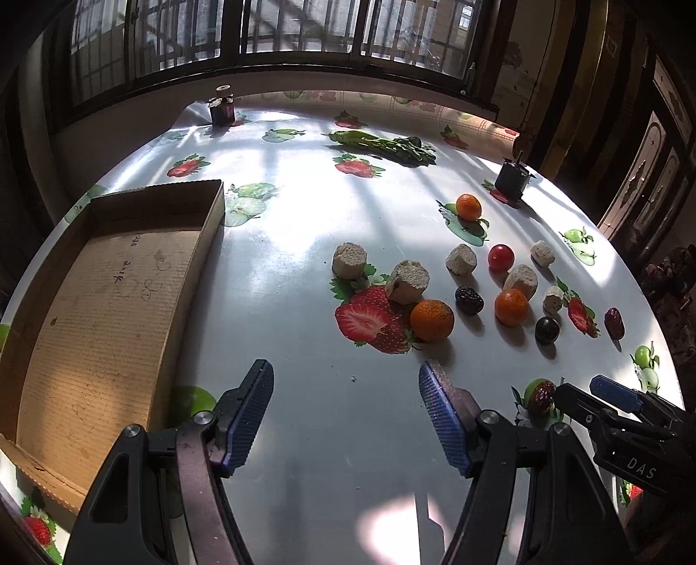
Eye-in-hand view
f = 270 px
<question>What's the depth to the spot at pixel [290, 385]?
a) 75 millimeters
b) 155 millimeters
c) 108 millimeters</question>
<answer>b</answer>
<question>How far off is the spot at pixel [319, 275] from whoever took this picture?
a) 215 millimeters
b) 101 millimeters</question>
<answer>a</answer>
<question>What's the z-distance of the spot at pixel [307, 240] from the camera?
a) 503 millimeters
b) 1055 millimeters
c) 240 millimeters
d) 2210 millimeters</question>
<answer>c</answer>
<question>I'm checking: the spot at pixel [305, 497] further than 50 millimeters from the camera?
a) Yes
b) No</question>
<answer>a</answer>
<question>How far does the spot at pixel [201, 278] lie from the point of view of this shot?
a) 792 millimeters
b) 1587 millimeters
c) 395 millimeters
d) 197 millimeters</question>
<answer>d</answer>
